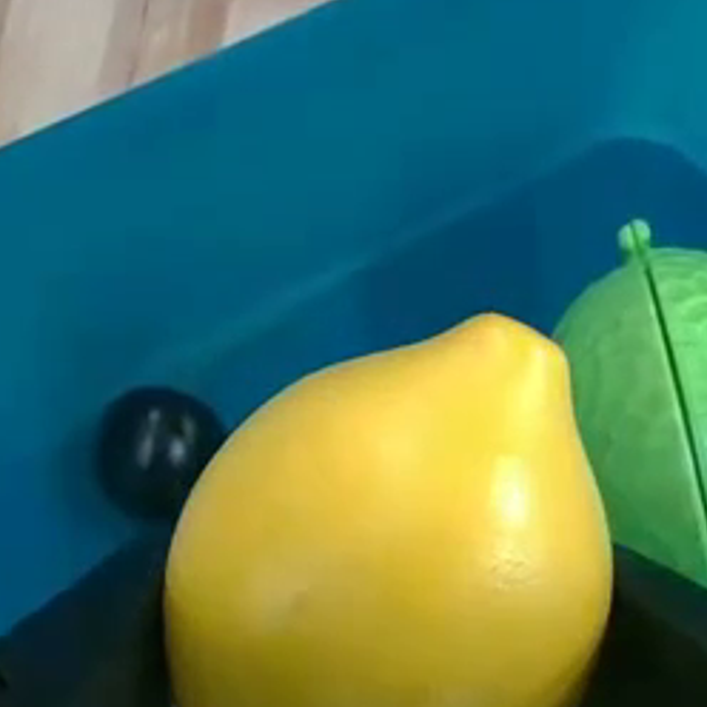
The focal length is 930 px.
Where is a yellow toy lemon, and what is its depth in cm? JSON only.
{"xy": [386, 600], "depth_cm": 8.0}
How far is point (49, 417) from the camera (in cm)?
18.6
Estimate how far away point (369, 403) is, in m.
0.09
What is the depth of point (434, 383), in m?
0.09
